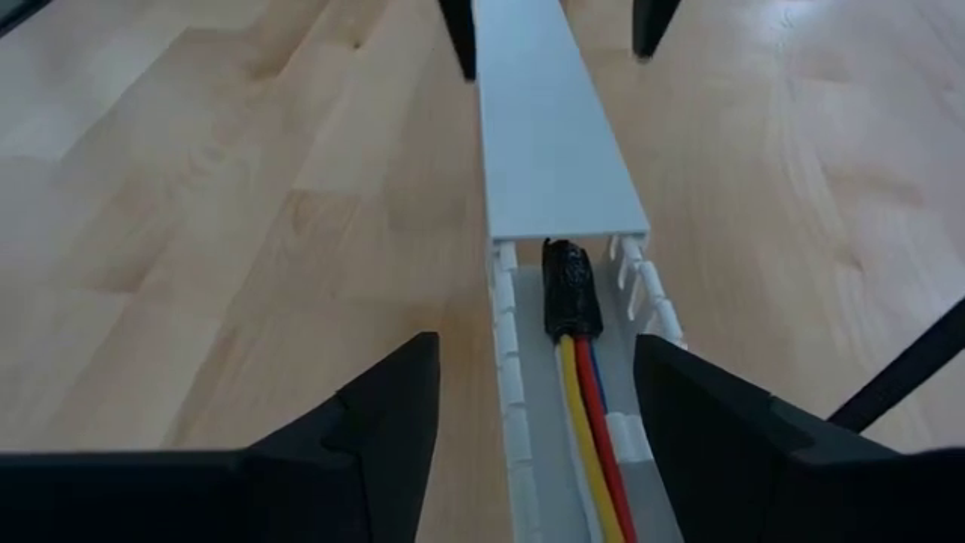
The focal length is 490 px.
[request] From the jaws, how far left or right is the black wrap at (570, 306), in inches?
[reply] Right 0.7 in.
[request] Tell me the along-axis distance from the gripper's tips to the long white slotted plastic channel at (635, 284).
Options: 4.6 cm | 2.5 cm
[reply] 4.6 cm
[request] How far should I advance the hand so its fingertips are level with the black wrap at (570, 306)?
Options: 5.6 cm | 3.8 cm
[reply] 5.6 cm
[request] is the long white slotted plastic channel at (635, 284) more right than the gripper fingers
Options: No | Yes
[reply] Yes
